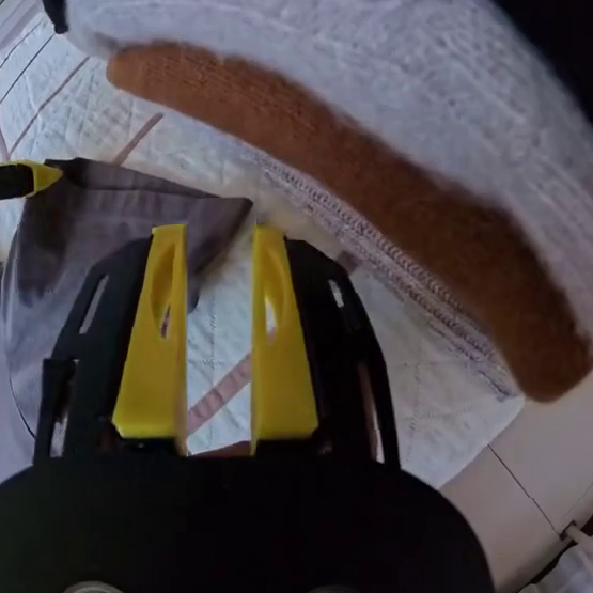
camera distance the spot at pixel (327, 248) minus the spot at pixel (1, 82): -9.8 cm
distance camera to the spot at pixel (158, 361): 6.7 cm
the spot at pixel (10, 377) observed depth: 17.1 cm
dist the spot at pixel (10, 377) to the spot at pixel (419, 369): 30.3 cm
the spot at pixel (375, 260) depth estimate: 12.7 cm
